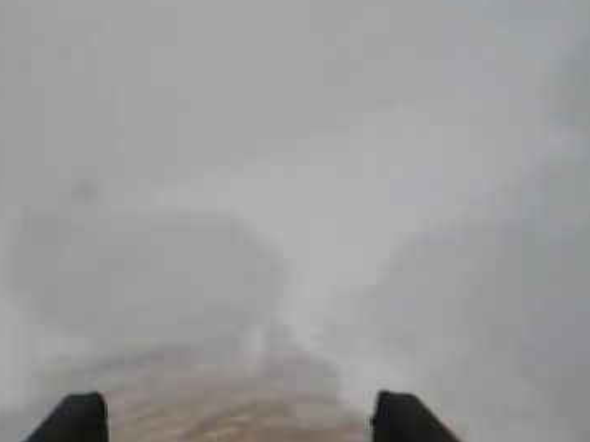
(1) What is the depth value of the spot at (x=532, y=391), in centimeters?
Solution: 27.0 cm
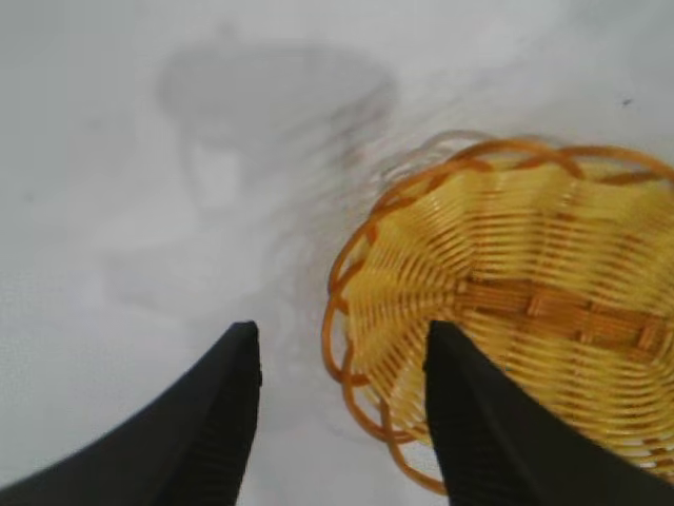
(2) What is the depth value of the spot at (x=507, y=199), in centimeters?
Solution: 17.8 cm
